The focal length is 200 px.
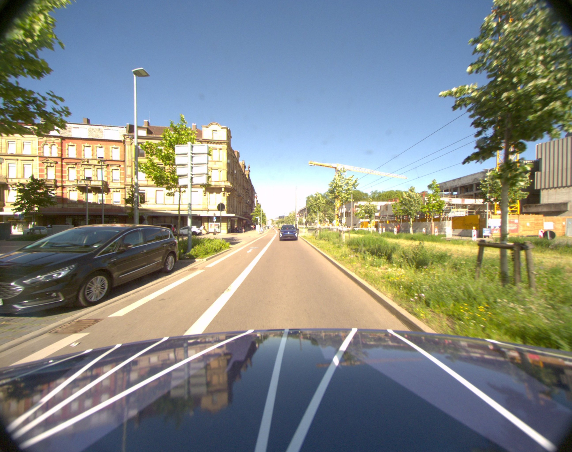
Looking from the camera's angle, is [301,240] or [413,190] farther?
[413,190]

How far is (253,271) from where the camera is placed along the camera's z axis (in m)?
7.54

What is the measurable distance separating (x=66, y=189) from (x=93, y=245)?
40.0 meters

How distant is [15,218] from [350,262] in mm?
46587

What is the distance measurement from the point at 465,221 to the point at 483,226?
10.3 ft

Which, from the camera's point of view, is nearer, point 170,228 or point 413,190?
point 413,190

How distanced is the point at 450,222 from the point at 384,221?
575 inches

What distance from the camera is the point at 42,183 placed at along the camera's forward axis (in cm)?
2053

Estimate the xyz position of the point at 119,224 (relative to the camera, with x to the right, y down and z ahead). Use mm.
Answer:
(-27389, -596, 32870)

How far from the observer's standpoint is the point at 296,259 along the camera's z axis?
955 centimetres

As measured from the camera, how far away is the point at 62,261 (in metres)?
3.97

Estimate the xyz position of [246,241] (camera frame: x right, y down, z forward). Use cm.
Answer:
(-415, 136, 2059)

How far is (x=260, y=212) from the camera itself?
56.0 m

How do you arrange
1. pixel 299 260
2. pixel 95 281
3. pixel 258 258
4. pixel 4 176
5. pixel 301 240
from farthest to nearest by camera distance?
1. pixel 4 176
2. pixel 301 240
3. pixel 258 258
4. pixel 299 260
5. pixel 95 281

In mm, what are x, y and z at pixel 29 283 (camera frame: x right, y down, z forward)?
(-4325, 930, 3371)

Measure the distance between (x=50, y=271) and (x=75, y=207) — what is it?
136ft

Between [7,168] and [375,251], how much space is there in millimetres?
52676

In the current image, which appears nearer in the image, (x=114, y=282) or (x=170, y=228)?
(x=114, y=282)

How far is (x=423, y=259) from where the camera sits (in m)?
6.01

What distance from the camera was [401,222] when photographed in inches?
1762

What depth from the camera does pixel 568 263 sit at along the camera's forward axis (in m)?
8.45

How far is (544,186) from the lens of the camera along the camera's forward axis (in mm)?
38597

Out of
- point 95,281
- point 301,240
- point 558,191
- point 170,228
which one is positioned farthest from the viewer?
point 558,191
